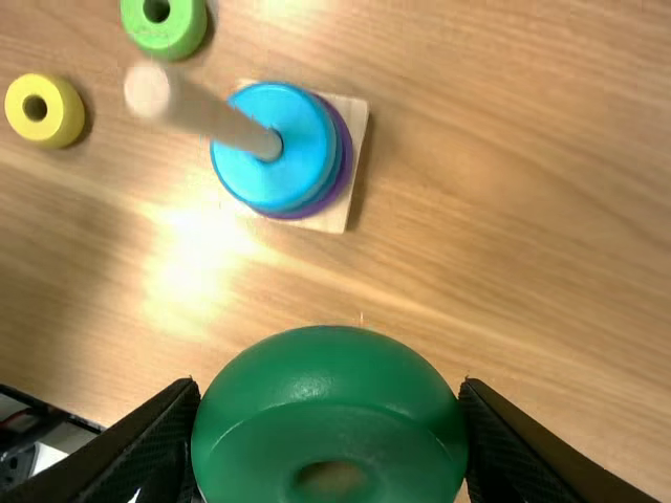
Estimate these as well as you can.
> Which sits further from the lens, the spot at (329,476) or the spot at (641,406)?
The spot at (641,406) is deeper.
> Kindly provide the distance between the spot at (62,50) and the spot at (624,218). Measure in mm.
approx 394 mm
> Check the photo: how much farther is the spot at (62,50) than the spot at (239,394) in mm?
203 mm.
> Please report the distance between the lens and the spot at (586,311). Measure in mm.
Estimated at 271 mm.
